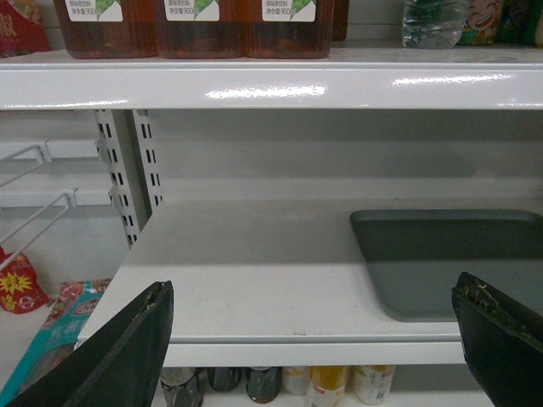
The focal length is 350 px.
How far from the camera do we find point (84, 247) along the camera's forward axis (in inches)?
28.43

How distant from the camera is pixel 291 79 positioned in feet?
0.853

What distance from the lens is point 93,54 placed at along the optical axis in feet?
0.981

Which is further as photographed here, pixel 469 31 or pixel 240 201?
pixel 240 201

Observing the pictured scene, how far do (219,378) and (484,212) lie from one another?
56.1 centimetres

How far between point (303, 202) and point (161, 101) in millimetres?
437

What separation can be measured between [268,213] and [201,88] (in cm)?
39.6

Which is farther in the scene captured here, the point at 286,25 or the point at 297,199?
the point at 297,199

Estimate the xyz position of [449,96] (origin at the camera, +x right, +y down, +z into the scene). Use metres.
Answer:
(0.131, -0.079, 0.257)

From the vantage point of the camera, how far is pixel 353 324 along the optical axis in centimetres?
41.0

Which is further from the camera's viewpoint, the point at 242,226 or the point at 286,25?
the point at 242,226

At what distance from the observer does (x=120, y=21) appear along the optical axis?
0.946 ft

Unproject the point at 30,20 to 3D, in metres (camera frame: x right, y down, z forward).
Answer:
(-0.310, -0.236, 0.466)

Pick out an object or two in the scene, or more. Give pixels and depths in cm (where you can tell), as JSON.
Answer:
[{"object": "tray", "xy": [461, 261]}, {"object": "shelf", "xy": [255, 266], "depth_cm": 51.4}]

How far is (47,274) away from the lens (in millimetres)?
741

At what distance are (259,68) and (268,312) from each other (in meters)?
0.292

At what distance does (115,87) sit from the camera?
267 millimetres

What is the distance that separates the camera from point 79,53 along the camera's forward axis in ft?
0.985
